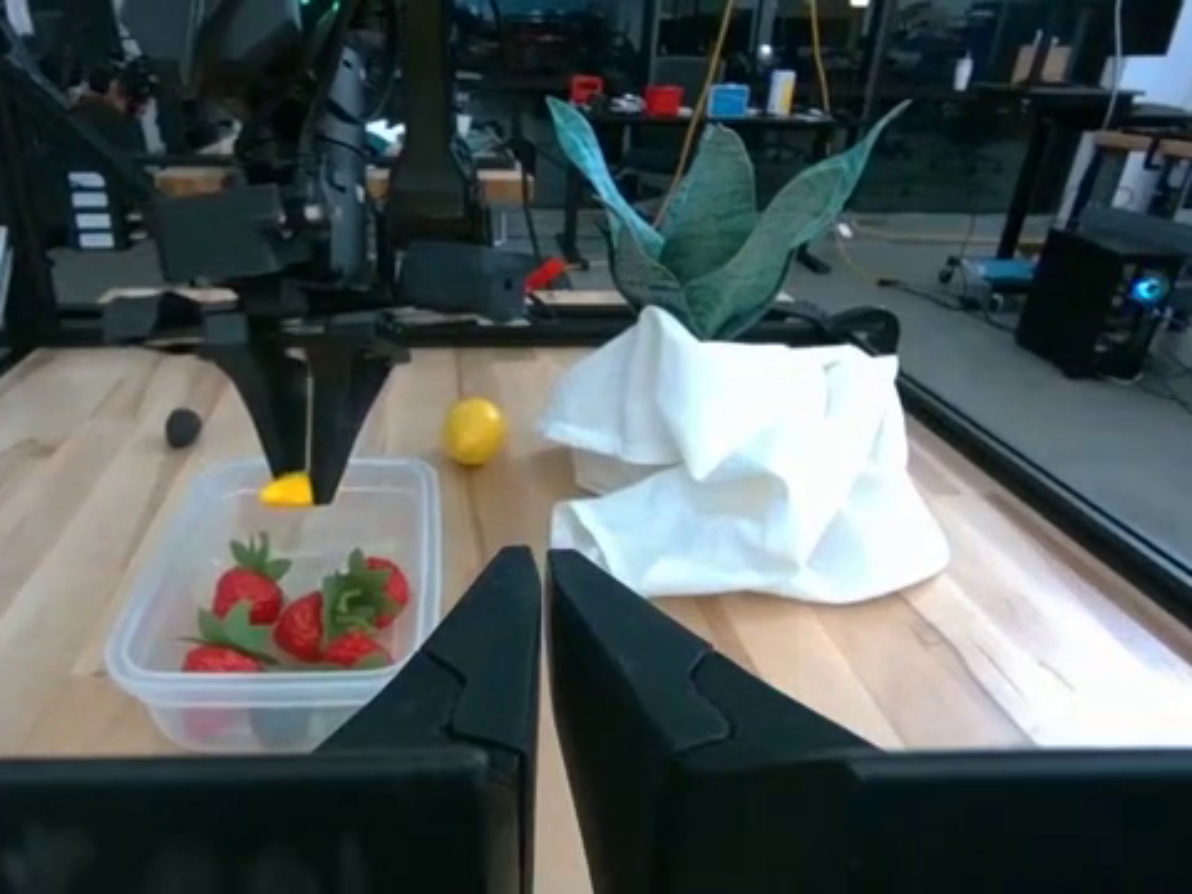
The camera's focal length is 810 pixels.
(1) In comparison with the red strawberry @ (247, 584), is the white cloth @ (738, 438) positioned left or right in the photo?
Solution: Right.
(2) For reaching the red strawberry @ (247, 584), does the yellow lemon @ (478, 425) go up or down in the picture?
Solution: Down.
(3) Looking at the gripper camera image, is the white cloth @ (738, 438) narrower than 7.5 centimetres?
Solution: No.
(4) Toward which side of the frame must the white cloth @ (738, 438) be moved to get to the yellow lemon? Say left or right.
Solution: Left.
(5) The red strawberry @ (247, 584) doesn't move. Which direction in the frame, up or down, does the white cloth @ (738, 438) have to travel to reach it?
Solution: Down.
